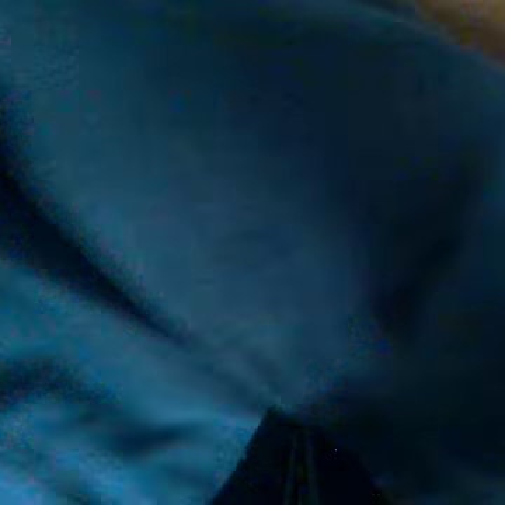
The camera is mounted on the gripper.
[INFO] jaws-to-navy garment near (226, 209) translation: 1.5 cm to the left, then 4.0 cm up, then 1.5 cm forward
